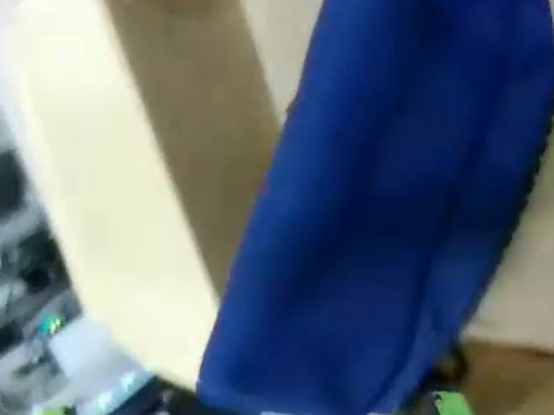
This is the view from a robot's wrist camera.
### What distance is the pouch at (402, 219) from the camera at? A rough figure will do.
9 inches

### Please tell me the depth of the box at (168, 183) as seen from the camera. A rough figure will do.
11 inches

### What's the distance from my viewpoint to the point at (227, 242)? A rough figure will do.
12 inches

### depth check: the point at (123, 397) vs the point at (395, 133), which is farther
the point at (123, 397)

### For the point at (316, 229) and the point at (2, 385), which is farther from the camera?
the point at (2, 385)

